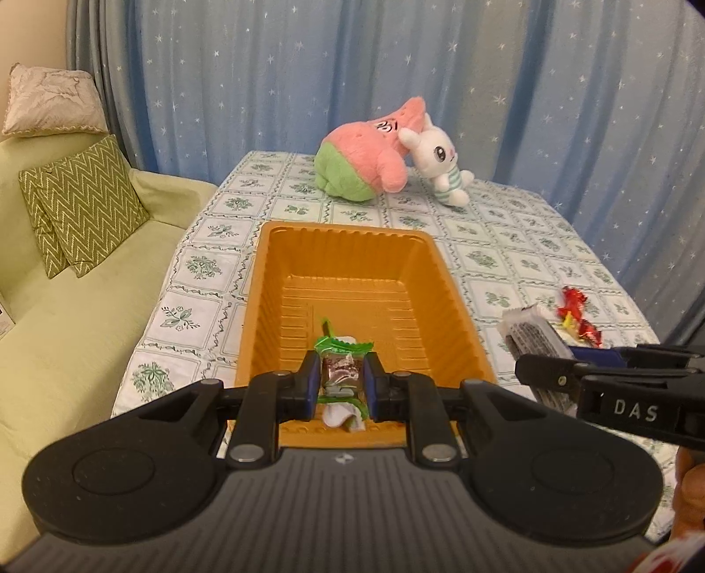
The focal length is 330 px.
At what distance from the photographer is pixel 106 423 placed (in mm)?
59

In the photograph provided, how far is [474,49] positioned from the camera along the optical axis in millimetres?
618

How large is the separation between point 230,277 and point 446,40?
2.587 ft

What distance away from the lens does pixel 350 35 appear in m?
0.746

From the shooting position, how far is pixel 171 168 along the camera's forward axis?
113.0 centimetres

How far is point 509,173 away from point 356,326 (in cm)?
76.1

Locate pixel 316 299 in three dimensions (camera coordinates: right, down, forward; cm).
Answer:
(-3.2, 2.4, 39.3)

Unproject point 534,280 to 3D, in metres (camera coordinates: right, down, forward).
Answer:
(0.312, 0.003, 0.473)

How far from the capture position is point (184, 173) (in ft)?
3.737

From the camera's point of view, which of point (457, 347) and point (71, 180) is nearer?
point (457, 347)

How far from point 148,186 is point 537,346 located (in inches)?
47.73

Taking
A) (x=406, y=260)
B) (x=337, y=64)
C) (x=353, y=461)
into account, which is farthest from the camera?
(x=337, y=64)

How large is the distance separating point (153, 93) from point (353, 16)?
29.95 inches

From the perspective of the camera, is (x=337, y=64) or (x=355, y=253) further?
(x=337, y=64)

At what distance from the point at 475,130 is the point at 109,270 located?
3.694 feet

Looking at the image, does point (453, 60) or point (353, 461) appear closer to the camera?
point (353, 461)

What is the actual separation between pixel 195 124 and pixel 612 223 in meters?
1.449

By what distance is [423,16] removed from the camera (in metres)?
0.622

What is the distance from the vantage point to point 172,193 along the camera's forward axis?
98.7 centimetres

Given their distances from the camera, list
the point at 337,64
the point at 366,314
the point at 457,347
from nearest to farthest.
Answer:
the point at 457,347, the point at 366,314, the point at 337,64

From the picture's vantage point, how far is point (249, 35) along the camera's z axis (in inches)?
28.96

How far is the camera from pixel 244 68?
807 millimetres

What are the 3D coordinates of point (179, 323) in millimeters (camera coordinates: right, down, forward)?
(-183, 50, 332)
